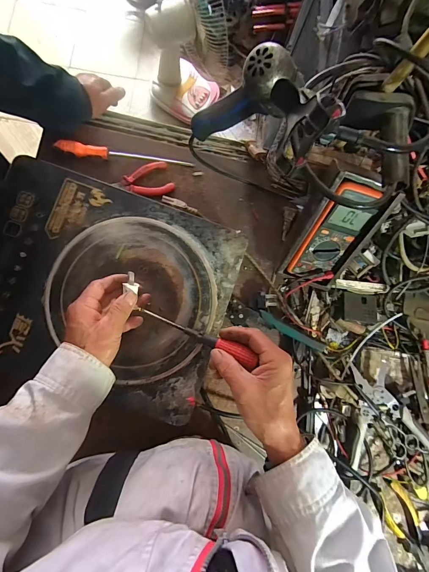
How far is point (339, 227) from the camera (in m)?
0.48
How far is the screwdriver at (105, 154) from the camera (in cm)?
56.2
